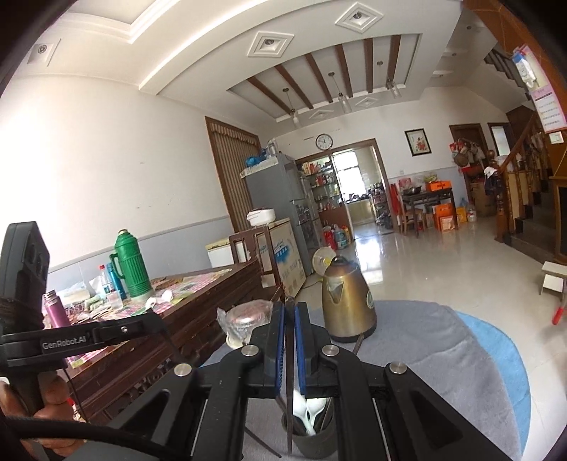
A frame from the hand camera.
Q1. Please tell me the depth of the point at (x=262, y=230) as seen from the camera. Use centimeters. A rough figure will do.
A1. Roughly 172 cm

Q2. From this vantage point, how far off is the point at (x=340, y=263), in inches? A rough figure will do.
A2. Roughly 22 in

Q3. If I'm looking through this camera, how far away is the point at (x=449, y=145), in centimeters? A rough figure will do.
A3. Roughly 316 cm

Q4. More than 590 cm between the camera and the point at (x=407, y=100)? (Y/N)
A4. N

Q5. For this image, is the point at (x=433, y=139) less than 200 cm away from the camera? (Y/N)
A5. N

